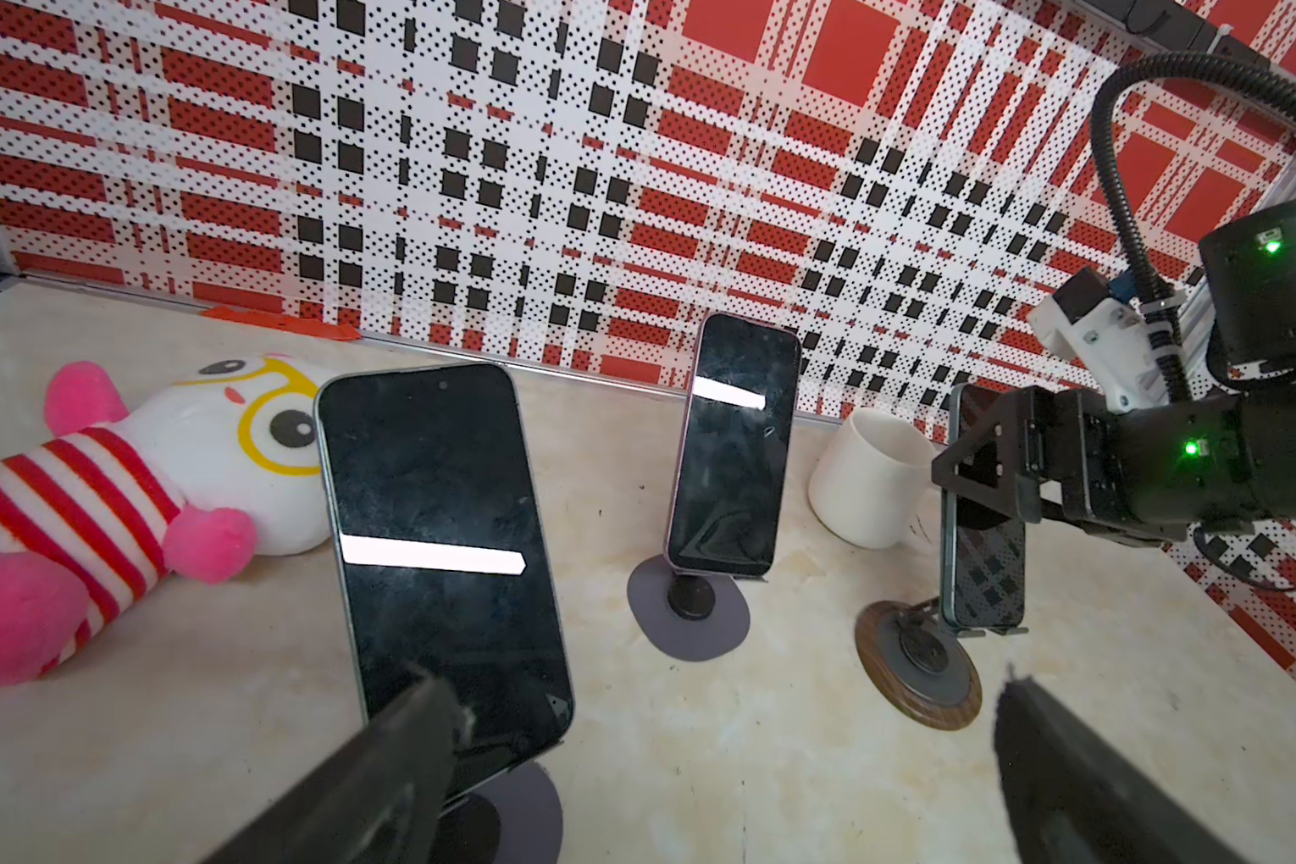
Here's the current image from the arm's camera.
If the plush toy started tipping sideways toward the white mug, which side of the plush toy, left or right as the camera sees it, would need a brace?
right
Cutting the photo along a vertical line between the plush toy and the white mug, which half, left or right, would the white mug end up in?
right
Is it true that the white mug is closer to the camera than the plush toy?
no
